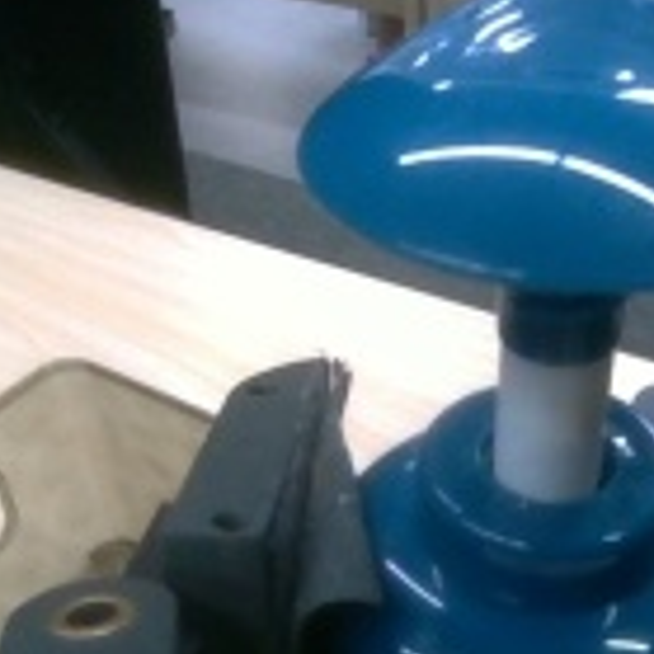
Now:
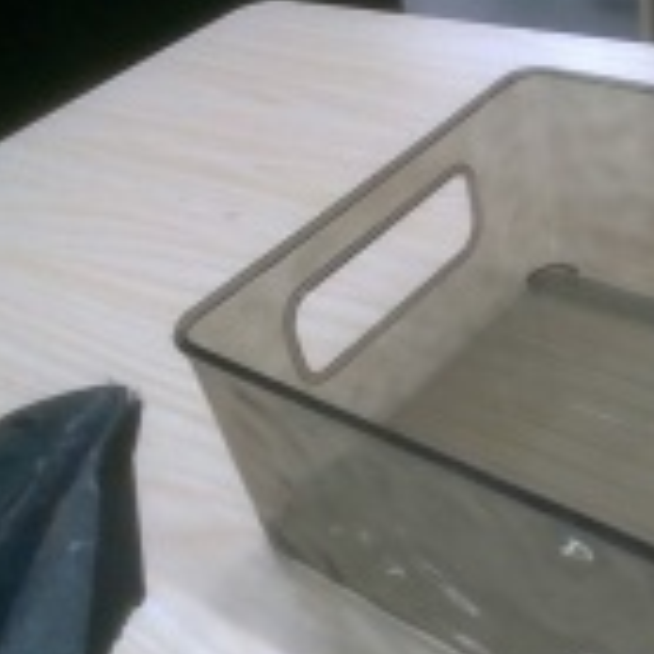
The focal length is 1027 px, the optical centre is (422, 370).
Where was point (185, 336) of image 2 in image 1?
out of view
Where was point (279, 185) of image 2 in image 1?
out of view
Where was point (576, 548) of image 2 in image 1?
out of view
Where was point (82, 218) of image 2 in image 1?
out of view
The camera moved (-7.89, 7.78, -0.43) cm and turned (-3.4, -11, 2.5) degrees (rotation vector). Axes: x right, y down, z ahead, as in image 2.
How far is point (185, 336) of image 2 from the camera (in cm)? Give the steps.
Same point in image 1: out of view, so can't triangulate
Estimated depth ≈ 24.5 cm
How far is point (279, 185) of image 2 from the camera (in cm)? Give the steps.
Same point in image 1: out of view, so can't triangulate
Estimated depth ≈ 45.7 cm
